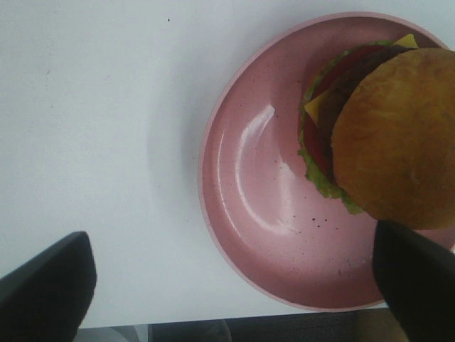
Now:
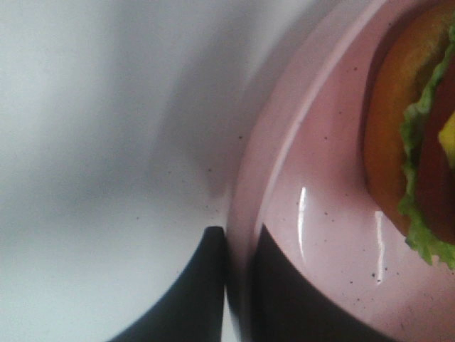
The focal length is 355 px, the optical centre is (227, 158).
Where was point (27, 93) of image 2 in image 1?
[100, 128]
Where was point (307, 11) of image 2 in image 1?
[227, 69]
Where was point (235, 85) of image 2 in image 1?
[196, 112]
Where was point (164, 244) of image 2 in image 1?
[174, 203]
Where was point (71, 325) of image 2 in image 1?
[131, 249]
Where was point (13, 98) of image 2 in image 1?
[96, 131]
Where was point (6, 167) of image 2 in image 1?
[95, 161]
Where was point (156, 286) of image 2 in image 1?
[174, 230]
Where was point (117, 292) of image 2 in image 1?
[153, 231]
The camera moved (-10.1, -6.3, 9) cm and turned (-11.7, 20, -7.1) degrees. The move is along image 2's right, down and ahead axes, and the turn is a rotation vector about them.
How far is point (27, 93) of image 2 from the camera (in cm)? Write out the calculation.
Match in image 1: (100, 128)
Lens distortion: small
With the camera's turn undone = (100, 128) rotated by (11.7, -20, 7.1) degrees = (-68, 7)
Disparity in x = -68 - 27 = -95 px
Pixels from centre = -68 - 227 = -295 px
Depth = (focal length * move right - pixels from centre * move ahead) / disparity = (355 * (-10.1) - (-295) * 9) / (-95) = (-3585.5 - (-2655)) / (-95) = -930.5 / (-95) = 9.8 cm
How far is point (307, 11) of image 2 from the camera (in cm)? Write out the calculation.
Match in image 1: (227, 69)
Lens distortion: small
With the camera's turn undone = (227, 69) rotated by (11.7, -20, 7.1) degrees = (110, -30)
Disparity in x = 110 - 307 = -197 px
Pixels from centre = 110 - 227 = -117 px
Depth = (focal length * move right - pixels from centre * move ahead) / disparity = (355 * (-10.1) - (-117) * 9) / (-197) = (-3585.5 - (-1053)) / (-197) = -2532.5 / (-197) = 12.9 cm
